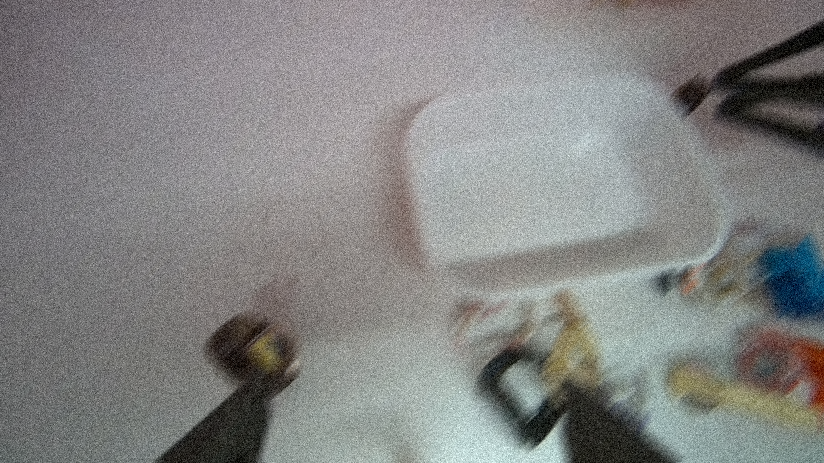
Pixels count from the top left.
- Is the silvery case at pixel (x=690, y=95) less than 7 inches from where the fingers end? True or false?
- false
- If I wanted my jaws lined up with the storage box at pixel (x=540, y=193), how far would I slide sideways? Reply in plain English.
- Maybe 5.1 inches right.
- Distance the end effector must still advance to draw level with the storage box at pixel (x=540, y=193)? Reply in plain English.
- Approximately 8.9 inches.
